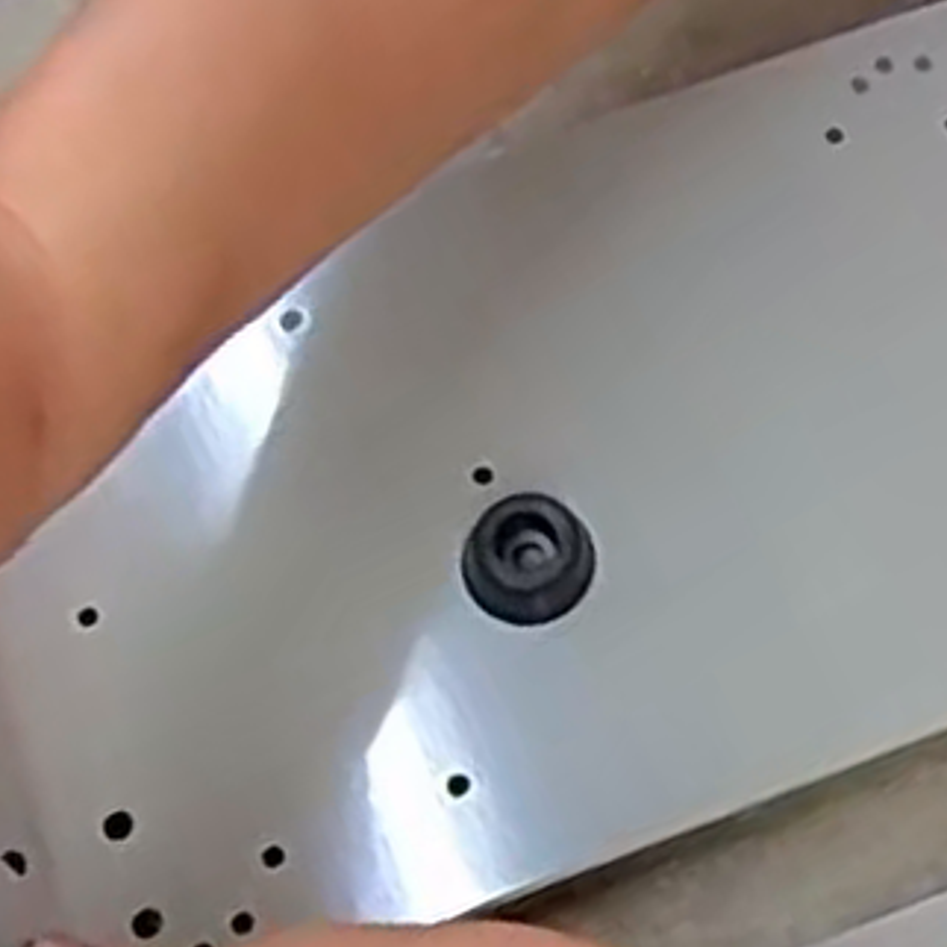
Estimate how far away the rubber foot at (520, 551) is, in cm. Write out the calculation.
Edge pixels: (461, 559), (596, 559)
Actual size ≈ 2.6 cm
Size in the image = 596 - 461 = 135 px
Focal length ≈ 1890 px
Depth = focal length * actual size / size in the image = 1890 * 2.6 / 135 = 36.4 cm
